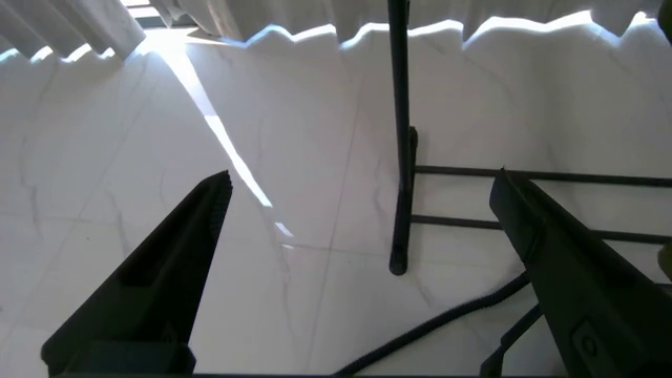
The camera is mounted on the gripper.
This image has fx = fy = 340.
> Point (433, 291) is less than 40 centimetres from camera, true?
no
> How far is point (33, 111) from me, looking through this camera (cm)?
132
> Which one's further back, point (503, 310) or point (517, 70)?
point (517, 70)
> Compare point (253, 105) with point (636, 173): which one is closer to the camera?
point (636, 173)
